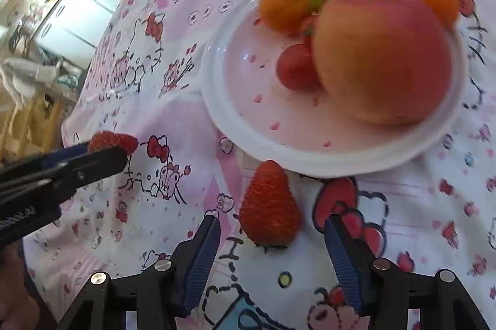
The estimated depth of the strawberry at (x=269, y=214) from the camera is 11.5 cm.
The strawberry at (x=269, y=214) is approximately 3.3 cm in width.
